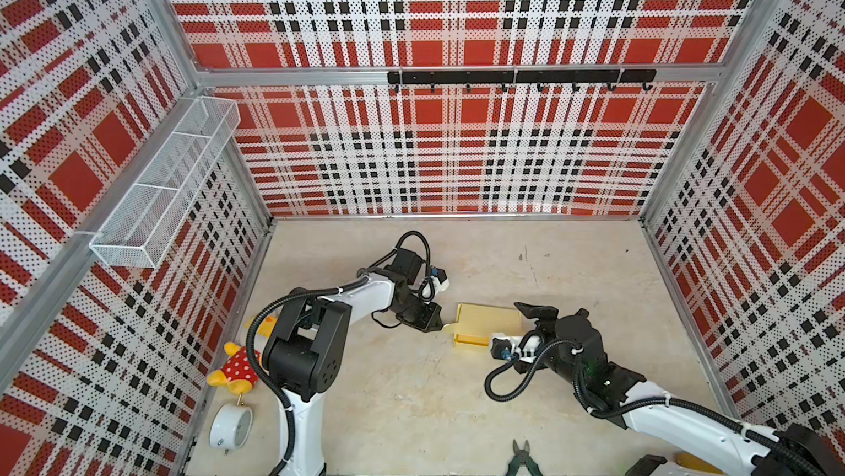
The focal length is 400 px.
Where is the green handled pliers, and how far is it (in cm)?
(521, 456), 80.3 cm
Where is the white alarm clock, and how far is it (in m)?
(231, 426), 0.778 m
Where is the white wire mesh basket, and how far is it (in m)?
(171, 180), 0.781 m
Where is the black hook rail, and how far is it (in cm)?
(396, 80), 89.8 cm
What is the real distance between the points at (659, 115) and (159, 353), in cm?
126.0
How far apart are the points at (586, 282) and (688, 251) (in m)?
0.288
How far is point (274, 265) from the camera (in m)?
1.136
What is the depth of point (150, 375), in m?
0.787
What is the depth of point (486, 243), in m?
1.156
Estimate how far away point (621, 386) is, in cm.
60.8
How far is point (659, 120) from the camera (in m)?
1.026
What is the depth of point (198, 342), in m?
0.941
